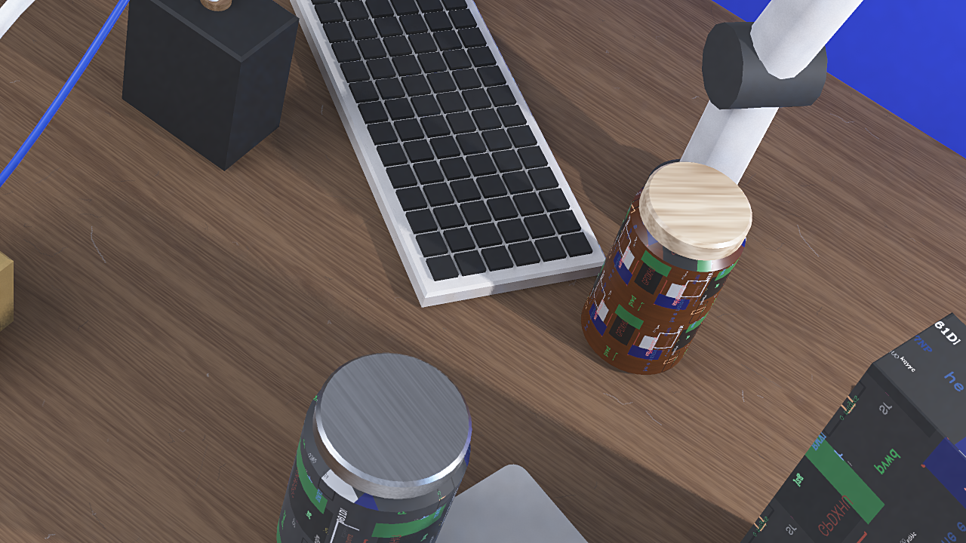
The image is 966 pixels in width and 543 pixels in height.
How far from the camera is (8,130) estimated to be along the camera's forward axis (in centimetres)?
100.0

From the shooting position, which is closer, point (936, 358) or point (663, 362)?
point (936, 358)

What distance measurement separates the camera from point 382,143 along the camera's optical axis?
1046 millimetres

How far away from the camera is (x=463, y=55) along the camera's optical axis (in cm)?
111.1

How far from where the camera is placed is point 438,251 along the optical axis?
3.272 feet

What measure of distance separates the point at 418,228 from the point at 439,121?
9.6 centimetres

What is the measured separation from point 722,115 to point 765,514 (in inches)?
10.31

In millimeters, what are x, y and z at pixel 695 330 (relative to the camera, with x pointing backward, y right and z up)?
(-971, 130, -36)

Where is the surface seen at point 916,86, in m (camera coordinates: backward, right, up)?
(-1.179, 0.321, 0.137)

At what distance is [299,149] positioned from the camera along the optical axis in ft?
3.431

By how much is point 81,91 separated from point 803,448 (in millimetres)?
515

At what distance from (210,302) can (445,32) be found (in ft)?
0.937

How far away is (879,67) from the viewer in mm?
1187

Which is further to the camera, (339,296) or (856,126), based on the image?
(856,126)

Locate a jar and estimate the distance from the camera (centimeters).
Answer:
(378, 455), 76.0 centimeters

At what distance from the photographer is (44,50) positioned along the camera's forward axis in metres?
1.048

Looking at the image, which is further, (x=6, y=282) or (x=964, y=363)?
(x=6, y=282)

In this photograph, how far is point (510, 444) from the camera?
94.2 centimetres
